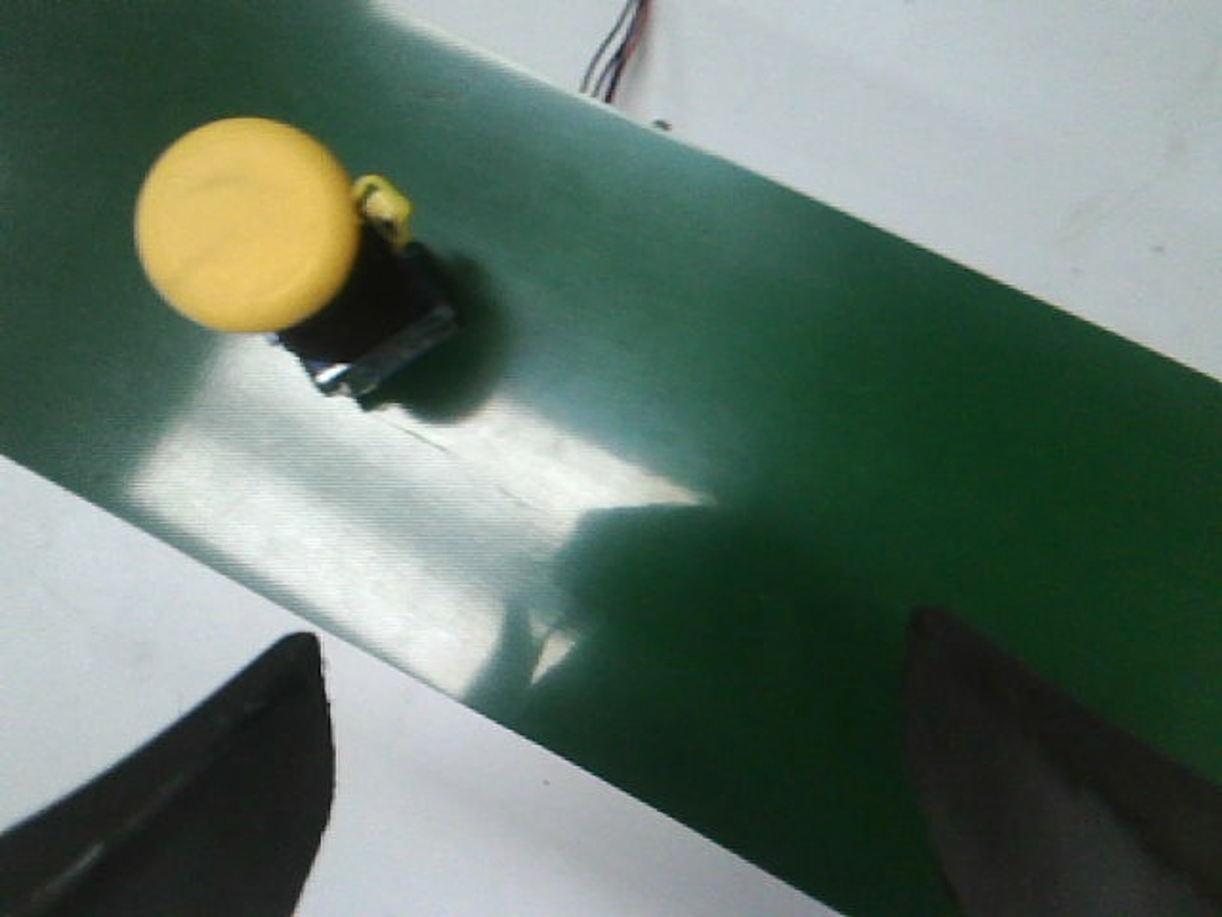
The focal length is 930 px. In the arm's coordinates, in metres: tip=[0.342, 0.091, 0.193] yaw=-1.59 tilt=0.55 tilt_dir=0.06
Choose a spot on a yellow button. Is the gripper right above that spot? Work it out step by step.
Yellow button: pixel (249, 228)
Spot straight below the gripper: (642, 658)
Error right in the image ≈ -0.061 m
Error up in the image ≈ 0.075 m
Image right, in the arm's axes = (cos(yaw), sin(yaw)) = (cos(-1.59), sin(-1.59)) = (-0.019, -1.000)
Image up, in the arm's axes = (-sin(yaw), cos(yaw)) = (1.000, -0.019)
Move = error right * image right + error up * image up = -0.061 * (-0.019, -1.000) + 0.075 * (1.000, -0.019) = (0.076, 0.060) m
New position = tip + move = (0.342, 0.091) + (0.076, 0.060) = (0.418, 0.151) m
Length of the move = sqrt(0.076^2 + 0.060^2) = 0.097 m
Lined up (within 0.02 m)? 0.097 >= 0.02, so no
